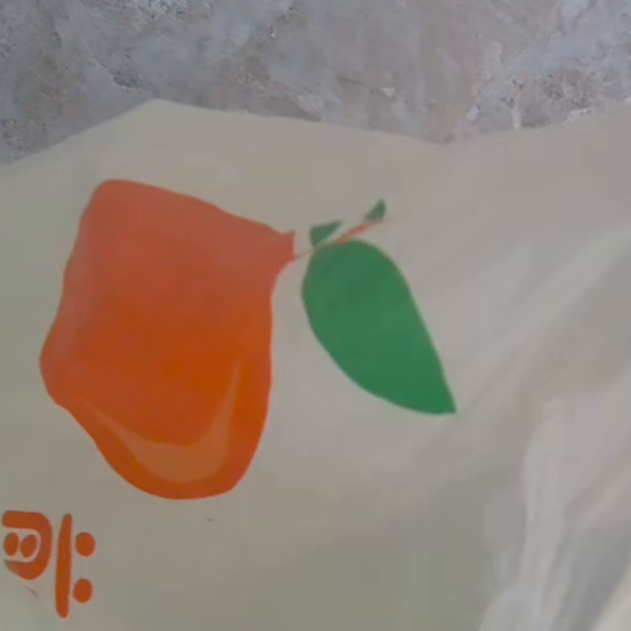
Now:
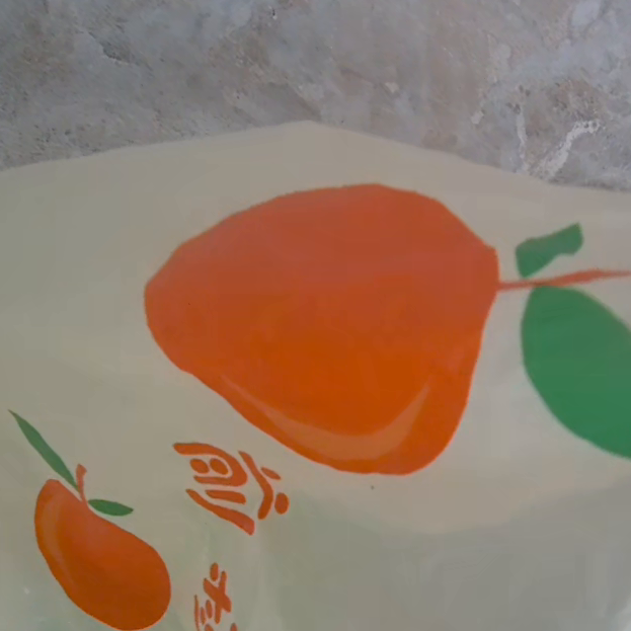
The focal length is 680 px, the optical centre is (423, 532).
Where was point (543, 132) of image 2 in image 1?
[539, 122]
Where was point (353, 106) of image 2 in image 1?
[352, 113]
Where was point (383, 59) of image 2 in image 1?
[378, 65]
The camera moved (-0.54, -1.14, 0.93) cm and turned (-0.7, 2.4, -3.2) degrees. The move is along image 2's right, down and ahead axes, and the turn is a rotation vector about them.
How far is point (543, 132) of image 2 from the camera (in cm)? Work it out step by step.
In image 1: (539, 122)
Lens distortion: small, but non-square pixels can throw off triangulation
Estimated depth ≈ 39.5 cm
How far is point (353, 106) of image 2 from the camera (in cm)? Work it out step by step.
In image 1: (352, 113)
Lens distortion: small, but non-square pixels can throw off triangulation
Estimated depth ≈ 33.9 cm
